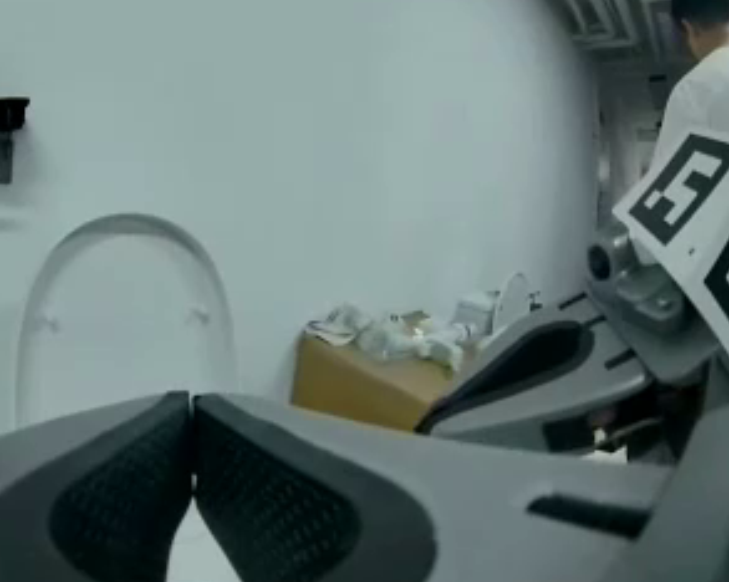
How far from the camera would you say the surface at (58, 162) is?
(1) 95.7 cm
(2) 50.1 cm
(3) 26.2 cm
(2) 50.1 cm
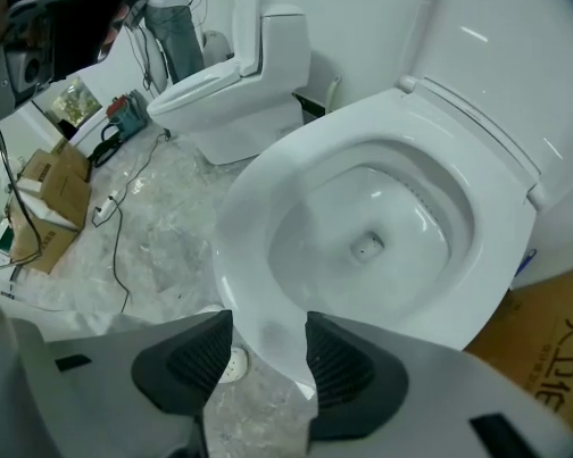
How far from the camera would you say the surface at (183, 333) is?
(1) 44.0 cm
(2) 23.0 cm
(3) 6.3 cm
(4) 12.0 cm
(3) 6.3 cm
